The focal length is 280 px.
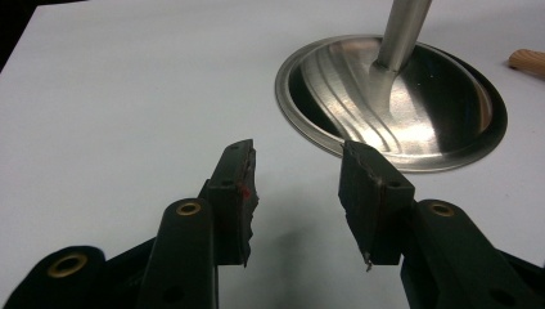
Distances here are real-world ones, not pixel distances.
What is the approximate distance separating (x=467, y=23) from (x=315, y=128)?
0.20 metres

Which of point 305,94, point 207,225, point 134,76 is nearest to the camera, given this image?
point 207,225

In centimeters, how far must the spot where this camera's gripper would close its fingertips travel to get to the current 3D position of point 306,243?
3.2

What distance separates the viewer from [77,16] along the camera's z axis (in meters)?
0.28

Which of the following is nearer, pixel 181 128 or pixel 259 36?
pixel 181 128

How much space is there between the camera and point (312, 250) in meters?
0.12

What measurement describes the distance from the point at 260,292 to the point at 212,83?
0.14 meters

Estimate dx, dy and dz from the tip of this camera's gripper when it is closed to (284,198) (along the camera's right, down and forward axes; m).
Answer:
(-0.004, 0.015, 0.020)

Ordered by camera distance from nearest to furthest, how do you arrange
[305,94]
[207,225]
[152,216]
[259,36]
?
[207,225] → [152,216] → [305,94] → [259,36]

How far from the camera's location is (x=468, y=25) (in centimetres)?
24.9

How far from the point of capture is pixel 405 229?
0.07 m

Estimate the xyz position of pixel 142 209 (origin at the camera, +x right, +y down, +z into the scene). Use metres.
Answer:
(-0.061, 0.026, 0.131)

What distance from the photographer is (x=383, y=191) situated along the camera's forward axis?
0.223ft

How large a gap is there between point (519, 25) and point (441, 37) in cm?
7.8

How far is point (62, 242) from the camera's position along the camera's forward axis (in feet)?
0.39

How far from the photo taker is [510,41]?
22.7cm

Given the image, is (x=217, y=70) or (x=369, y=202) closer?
(x=369, y=202)

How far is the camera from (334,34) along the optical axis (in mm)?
239

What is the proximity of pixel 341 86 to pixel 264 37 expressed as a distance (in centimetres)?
9.4

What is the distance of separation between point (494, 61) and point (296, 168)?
0.608 feet

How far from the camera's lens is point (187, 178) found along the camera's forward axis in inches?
5.60

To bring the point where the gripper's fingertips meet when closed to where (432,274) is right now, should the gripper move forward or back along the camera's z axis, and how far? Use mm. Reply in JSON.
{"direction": "back", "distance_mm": 59}

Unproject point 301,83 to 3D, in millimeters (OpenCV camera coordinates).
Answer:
(21, -48, 189)

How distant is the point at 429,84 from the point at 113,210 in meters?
0.20

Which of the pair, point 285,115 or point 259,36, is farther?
point 259,36

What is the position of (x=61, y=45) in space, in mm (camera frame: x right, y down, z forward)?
(-180, -93, 237)

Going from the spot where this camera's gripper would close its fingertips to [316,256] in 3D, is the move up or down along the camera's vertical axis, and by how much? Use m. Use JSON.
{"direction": "down", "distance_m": 0.036}
